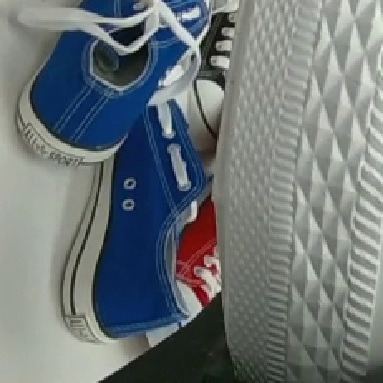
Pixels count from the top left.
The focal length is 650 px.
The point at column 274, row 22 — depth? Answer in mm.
83 mm
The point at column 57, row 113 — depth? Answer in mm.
413 mm
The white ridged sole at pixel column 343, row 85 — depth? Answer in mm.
80 mm
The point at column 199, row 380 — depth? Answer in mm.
84 mm
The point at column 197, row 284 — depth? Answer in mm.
537 mm
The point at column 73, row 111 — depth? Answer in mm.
407 mm
